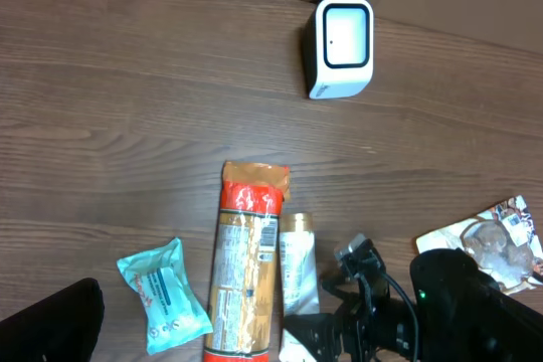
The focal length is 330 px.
- the green packet located at (153, 270) side relative to gripper (left/right): left
- jaw tips to the green packet located at (153, 270) forward along the tool axis: 0.246 metres
